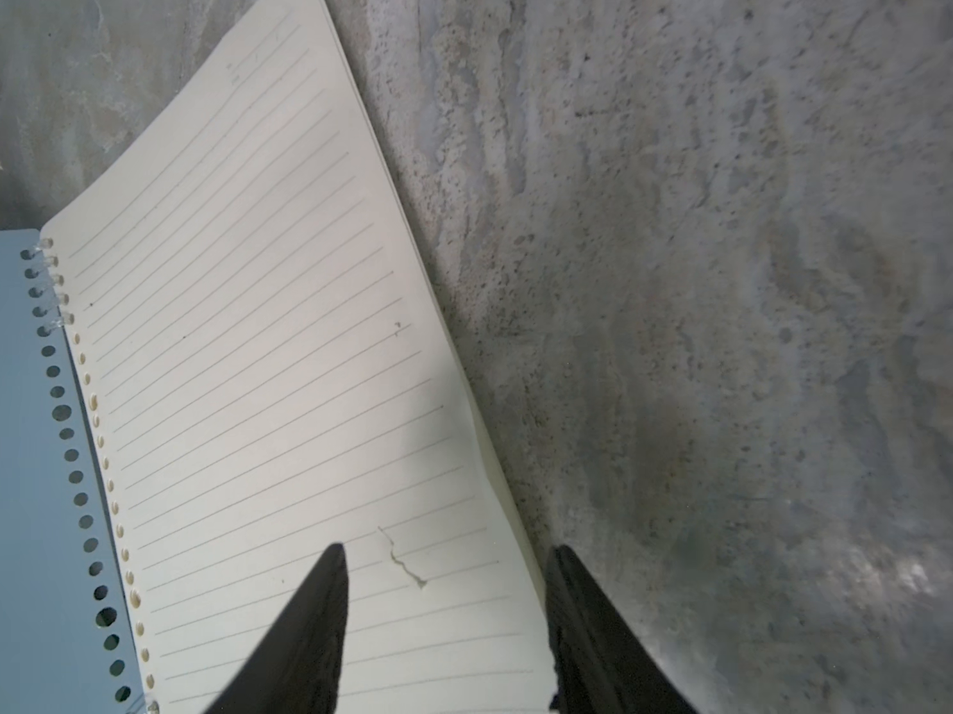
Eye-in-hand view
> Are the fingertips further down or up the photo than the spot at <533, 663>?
Up
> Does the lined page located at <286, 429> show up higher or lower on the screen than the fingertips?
Higher
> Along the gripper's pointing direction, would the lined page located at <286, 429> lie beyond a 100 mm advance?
No
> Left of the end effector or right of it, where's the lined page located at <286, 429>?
Left
